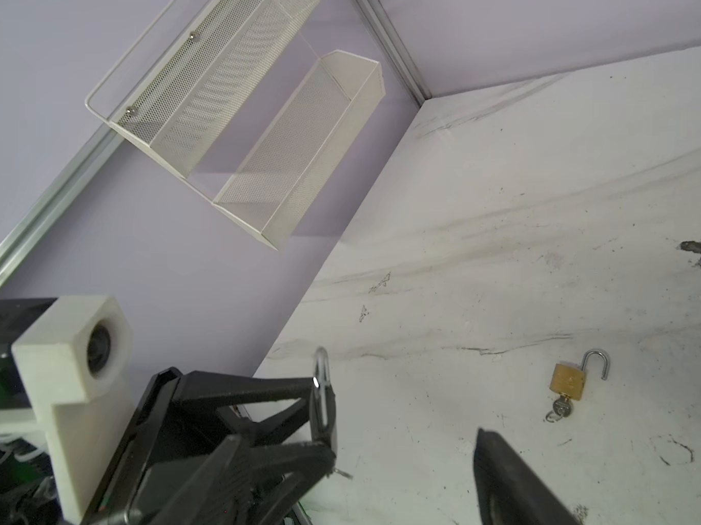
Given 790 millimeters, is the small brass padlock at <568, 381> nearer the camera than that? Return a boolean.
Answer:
true
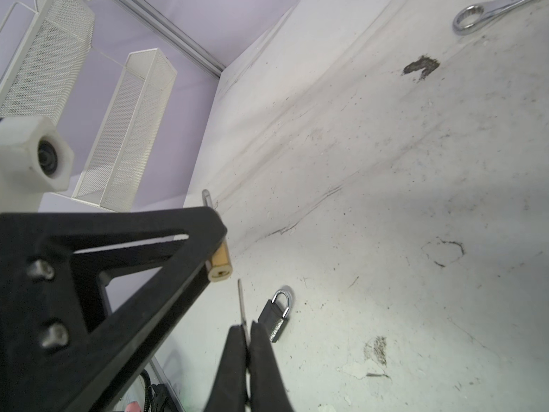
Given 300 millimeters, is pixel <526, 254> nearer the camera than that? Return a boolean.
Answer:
true
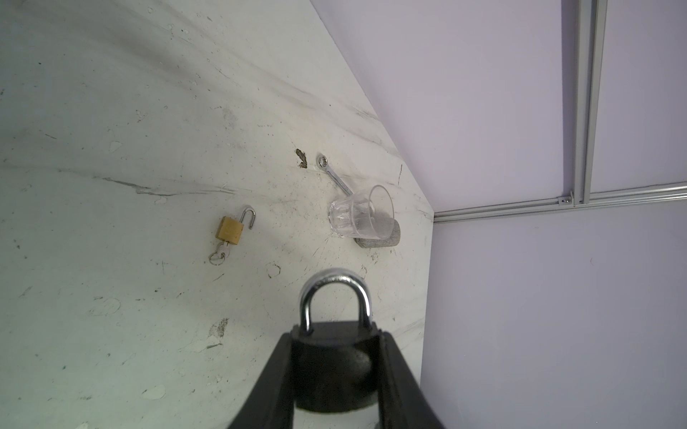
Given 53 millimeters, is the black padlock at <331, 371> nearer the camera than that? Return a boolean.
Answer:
false
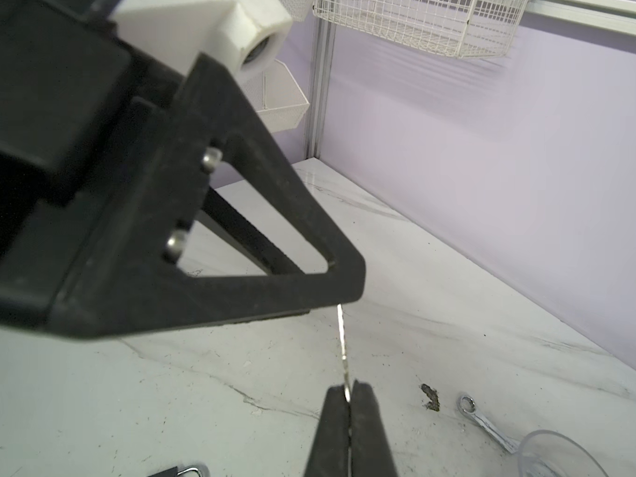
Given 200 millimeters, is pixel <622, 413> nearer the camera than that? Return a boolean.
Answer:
false
